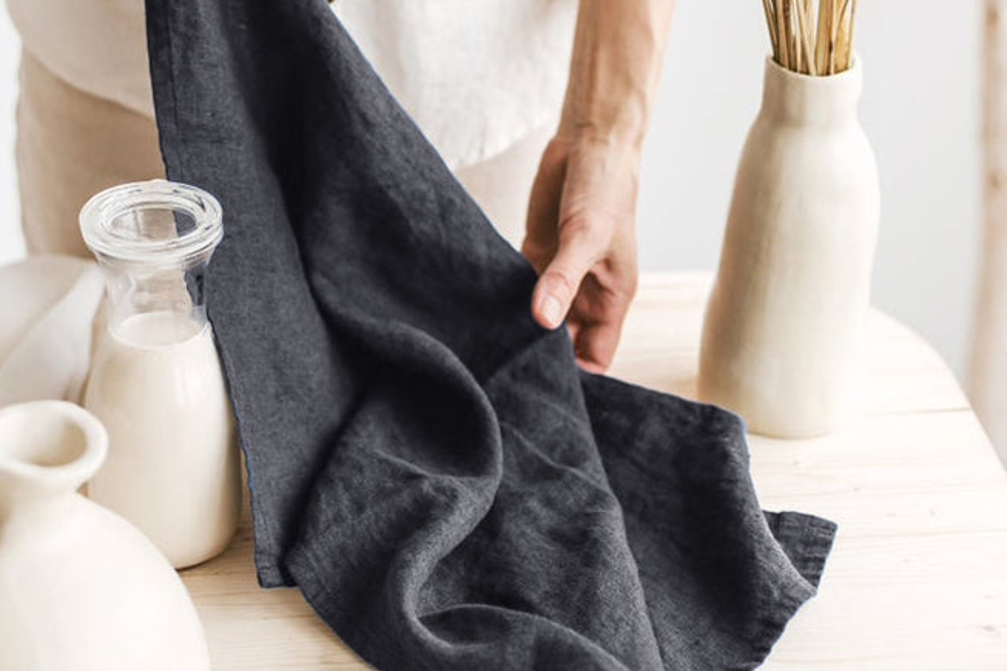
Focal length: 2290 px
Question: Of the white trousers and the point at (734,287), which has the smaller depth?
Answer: point at (734,287)

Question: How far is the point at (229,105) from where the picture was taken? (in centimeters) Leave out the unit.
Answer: 113.3

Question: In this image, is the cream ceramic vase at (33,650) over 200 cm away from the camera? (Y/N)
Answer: N

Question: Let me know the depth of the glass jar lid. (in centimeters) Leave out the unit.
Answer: 109.9

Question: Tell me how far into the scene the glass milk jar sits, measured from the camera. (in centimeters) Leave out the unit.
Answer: 106.2

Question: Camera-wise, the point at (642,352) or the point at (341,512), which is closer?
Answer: point at (341,512)

